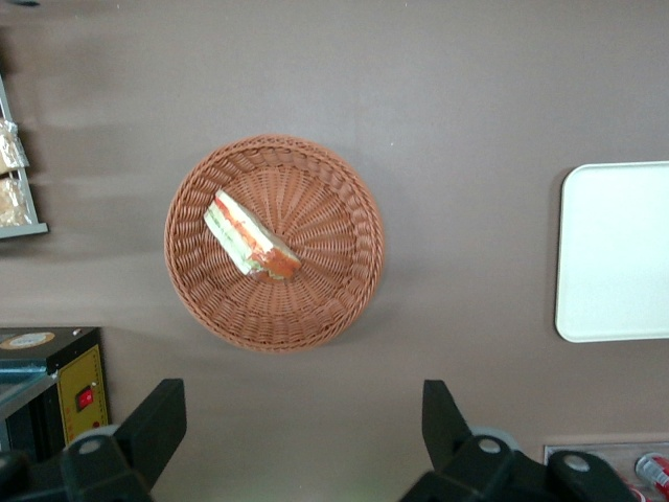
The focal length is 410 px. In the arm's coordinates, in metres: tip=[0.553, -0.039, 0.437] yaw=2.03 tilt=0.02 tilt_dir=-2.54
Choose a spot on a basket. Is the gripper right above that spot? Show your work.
Basket: pixel (305, 194)
Where the gripper would land: (328, 249)
Offset right in the picture ≈ -0.031 m
Offset up in the picture ≈ 0.080 m
Picture right, in the arm's axes = (cos(yaw), sin(yaw)) = (cos(2.03), sin(2.03)) = (-0.443, 0.896)
Picture up, in the arm's axes = (-sin(yaw), cos(yaw)) = (-0.896, -0.443)
Move = offset right * picture right + offset up * picture up = -0.031 * (-0.443, 0.896) + 0.080 * (-0.896, -0.443) = (-0.058, -0.063) m
Goal = tip + move = (0.553, -0.039) + (-0.058, -0.063) = (0.495, -0.102) m
Length of the move = sqrt((-0.058)^2 + (-0.063)^2) = 0.086 m
Lined up (within 0.02 m)? 0.086 >= 0.02, so no
